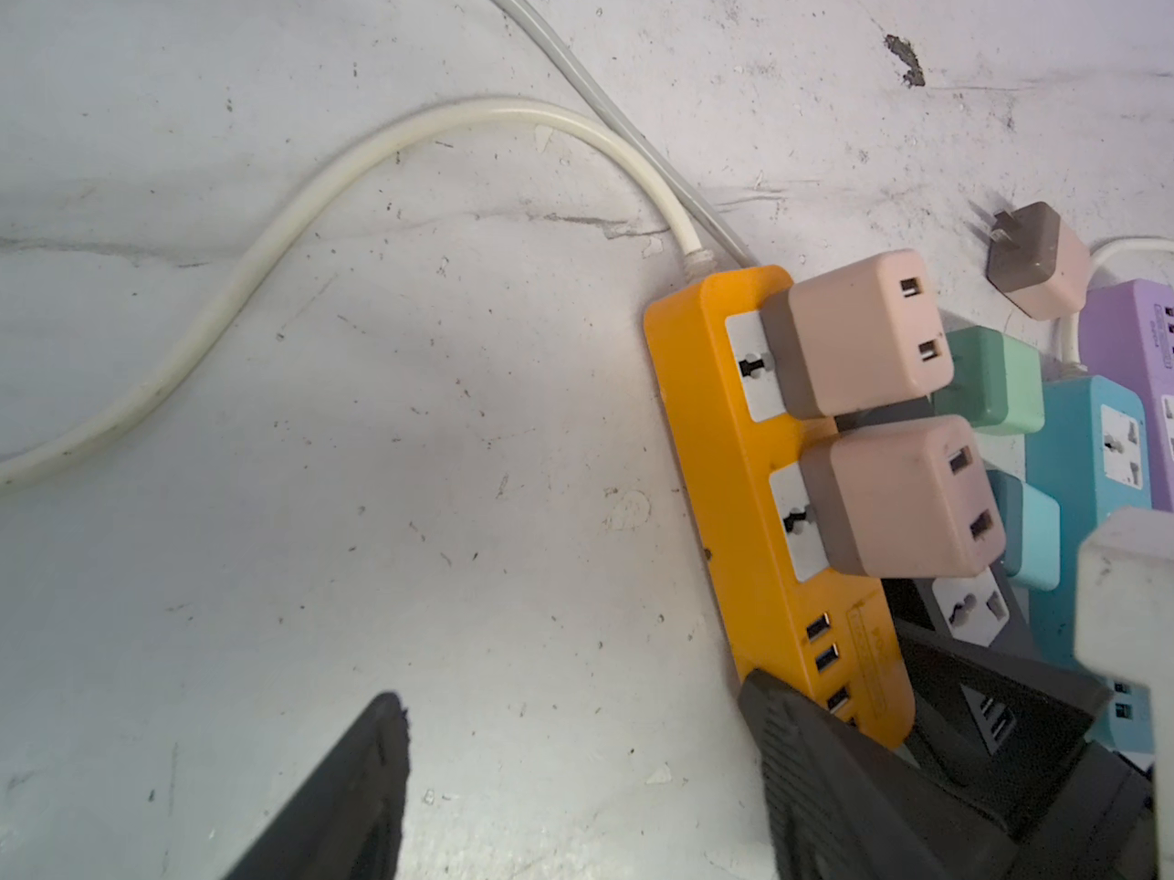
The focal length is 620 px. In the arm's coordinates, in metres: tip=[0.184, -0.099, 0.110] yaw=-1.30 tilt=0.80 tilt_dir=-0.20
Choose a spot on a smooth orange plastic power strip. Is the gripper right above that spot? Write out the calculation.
Smooth orange plastic power strip: at (728, 448)
Going straight down, the gripper lands at: (446, 643)
Offset right in the picture ≈ 0.079 m
Offset up in the picture ≈ 0.053 m
Picture right, in the arm's axes = (cos(yaw), sin(yaw)) = (cos(-1.30), sin(-1.30)) = (0.267, -0.964)
Picture up, in the arm's axes = (-sin(yaw), cos(yaw)) = (0.964, 0.267)
Move = offset right × picture right + offset up × picture up = 0.079 × (0.267, -0.964) + 0.053 × (0.964, 0.267) = (0.072, -0.062) m
Target = tip + move = (0.184, -0.099) + (0.072, -0.062) = (0.256, -0.161) m
Distance to move = √(0.072² + (-0.062)²) = 0.095 m
Lined up (within 0.02 m)? 0.095 ≥ 0.02, so no
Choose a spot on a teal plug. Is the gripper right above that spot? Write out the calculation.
Teal plug: at (990, 395)
Going straight down, the gripper lands at: (446, 643)
Offset right in the picture ≈ 0.226 m
Offset up in the picture ≈ 0.082 m
Picture right, in the arm's axes = (cos(yaw), sin(yaw)) = (cos(-1.30), sin(-1.30)) = (0.267, -0.964)
Picture up, in the arm's axes = (-sin(yaw), cos(yaw)) = (0.964, 0.267)
Move = offset right × picture right + offset up × picture up = 0.226 × (0.267, -0.964) + 0.082 × (0.964, 0.267) = (0.139, -0.196) m
Target = tip + move = (0.184, -0.099) + (0.139, -0.196) = (0.323, -0.295) m
Distance to move = √(0.139² + (-0.196)²) = 0.240 m
Lined up (within 0.02 m)? 0.240 ≥ 0.02, so no
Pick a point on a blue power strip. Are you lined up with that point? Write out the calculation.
Blue power strip: at (1087, 464)
Going straight down, the gripper lands at: (446, 643)
Offset right in the picture ≈ 0.293 m
Offset up in the picture ≈ 0.057 m
Picture right, in the arm's axes = (cos(yaw), sin(yaw)) = (cos(-1.30), sin(-1.30)) = (0.267, -0.964)
Picture up, in the arm's axes = (-sin(yaw), cos(yaw)) = (0.964, 0.267)
Move = offset right × picture right + offset up × picture up = 0.293 × (0.267, -0.964) + 0.057 × (0.964, 0.267) = (0.133, -0.267) m
Target = tip + move = (0.184, -0.099) + (0.133, -0.267) = (0.317, -0.366) m
Distance to move = √(0.133² + (-0.267)²) = 0.298 m
Lined up (within 0.02 m)? 0.298 ≥ 0.02, so no
